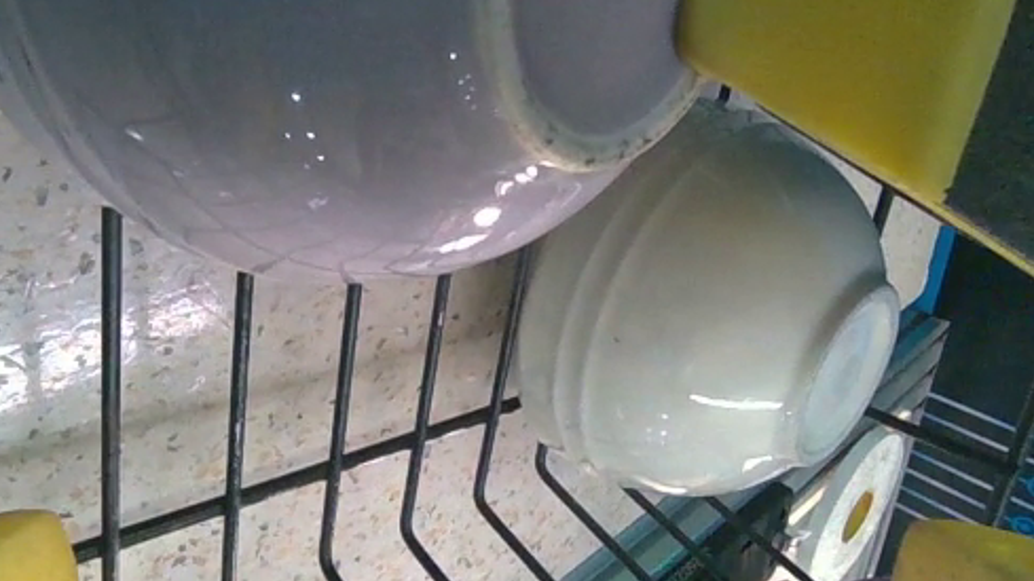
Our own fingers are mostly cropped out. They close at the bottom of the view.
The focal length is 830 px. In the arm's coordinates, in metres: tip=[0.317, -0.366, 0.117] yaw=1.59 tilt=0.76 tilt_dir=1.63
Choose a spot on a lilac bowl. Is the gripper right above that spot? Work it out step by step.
Lilac bowl: pixel (256, 7)
Going straight down, the gripper lands at: (133, 277)
Gap right in the image ≈ -0.006 m (as if seen from straight overhead; perspective puts the point's pixel right of the landing spot)
Gap up in the image ≈ 0.059 m
Image right, in the arm's axes = (cos(yaw), sin(yaw)) = (cos(1.59), sin(1.59)) = (-0.019, 1.000)
Image up, in the arm's axes = (-sin(yaw), cos(yaw)) = (-1.000, -0.019)
Move = gap right × image right + gap up × image up = -0.006 × (-0.019, 1.000) + 0.059 × (-1.000, -0.019) = (-0.059, -0.007) m
New position = tip + move = (0.317, -0.366) + (-0.059, -0.007) = (0.258, -0.373) m
Length of the move = √((-0.059)² + (-0.007)²) = 0.059 m
Lined up (within 0.02 m)? 0.059 ≥ 0.02, so no
